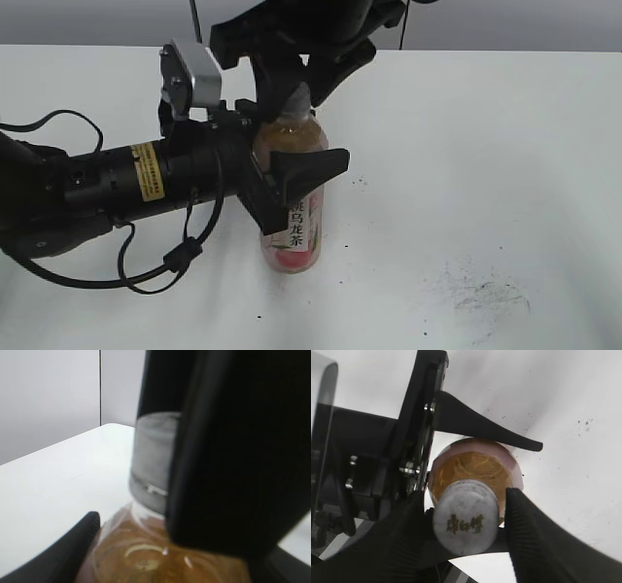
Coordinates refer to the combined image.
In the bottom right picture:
**How far apart are the jaw tips and the cap located at [465, 522]?**
0.9 inches

